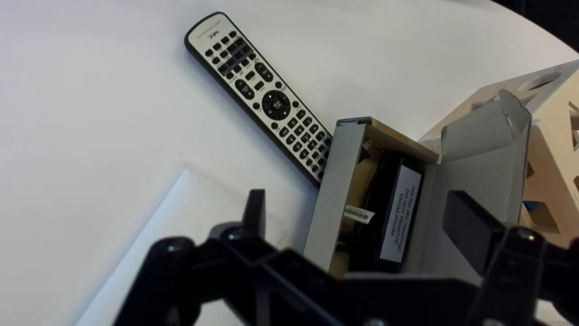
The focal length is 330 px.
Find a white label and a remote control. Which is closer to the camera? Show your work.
White label: at (409, 178), depth ≈ 36.4 cm
Remote control: at (218, 44), depth ≈ 30.6 cm
Compare the depths: 30.6 < 36.4
Closer to the camera: remote control
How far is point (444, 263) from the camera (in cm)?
32.2
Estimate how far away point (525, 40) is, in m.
0.490
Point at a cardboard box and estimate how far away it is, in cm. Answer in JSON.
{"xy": [479, 169], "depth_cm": 32.2}
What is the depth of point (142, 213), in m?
0.291
